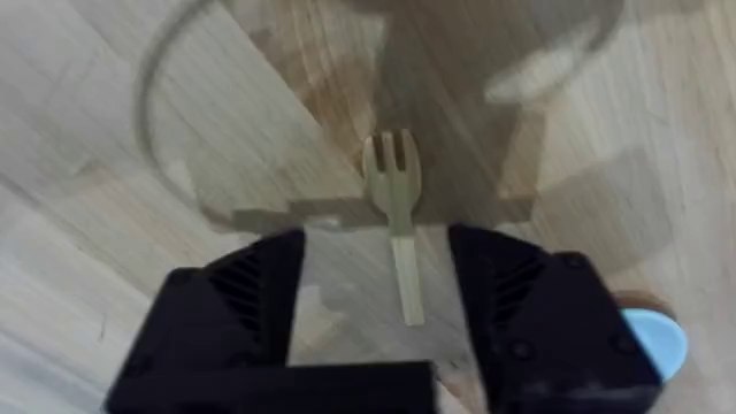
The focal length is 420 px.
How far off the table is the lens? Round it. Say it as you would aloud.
Seventeen centimetres.

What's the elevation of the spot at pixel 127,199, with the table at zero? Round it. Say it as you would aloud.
Zero centimetres.

